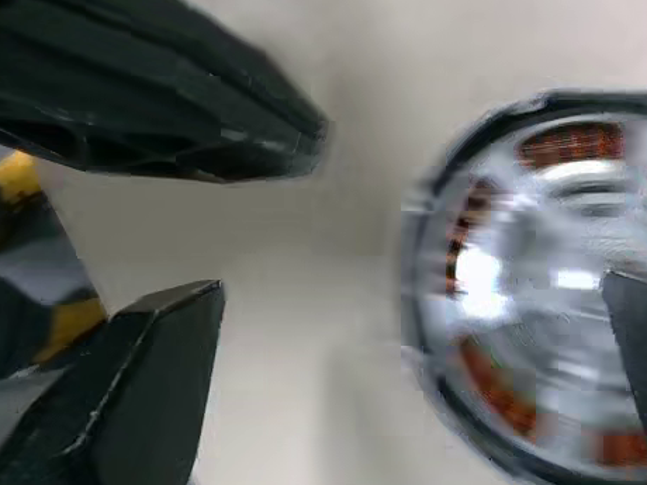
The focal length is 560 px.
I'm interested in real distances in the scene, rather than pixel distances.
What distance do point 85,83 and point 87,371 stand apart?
4.1 centimetres

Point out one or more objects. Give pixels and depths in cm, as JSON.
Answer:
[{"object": "housing", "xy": [581, 304], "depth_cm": 12.3}]

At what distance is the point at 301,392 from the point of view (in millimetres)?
147

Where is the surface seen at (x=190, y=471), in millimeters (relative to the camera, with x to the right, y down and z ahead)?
(-20, 35, 84)

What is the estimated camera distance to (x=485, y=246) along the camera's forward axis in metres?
0.129

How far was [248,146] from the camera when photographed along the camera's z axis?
0.092 metres

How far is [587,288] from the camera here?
12.4 cm

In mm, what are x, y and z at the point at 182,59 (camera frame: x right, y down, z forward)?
(-21, -28, 84)

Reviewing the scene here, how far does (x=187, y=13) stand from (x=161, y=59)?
0.037 ft

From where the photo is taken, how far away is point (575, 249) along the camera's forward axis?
125 millimetres

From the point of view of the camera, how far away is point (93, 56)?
0.079 metres

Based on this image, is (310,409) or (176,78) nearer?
(176,78)

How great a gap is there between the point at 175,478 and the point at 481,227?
0.281 feet

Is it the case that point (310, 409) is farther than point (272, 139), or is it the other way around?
point (310, 409)

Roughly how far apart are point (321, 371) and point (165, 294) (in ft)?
0.223

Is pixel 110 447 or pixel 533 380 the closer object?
pixel 110 447

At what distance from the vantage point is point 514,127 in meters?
0.126

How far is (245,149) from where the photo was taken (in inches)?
3.63
